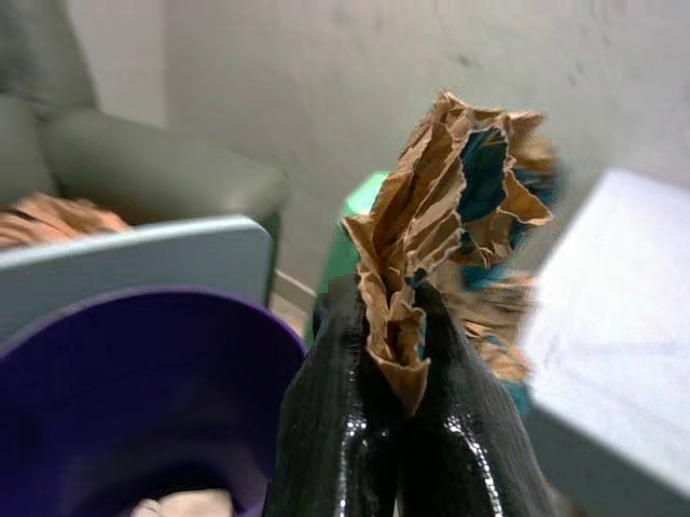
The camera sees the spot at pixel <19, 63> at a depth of 880 mm.
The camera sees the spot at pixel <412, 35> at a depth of 923 mm.
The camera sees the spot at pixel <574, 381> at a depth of 231 mm.
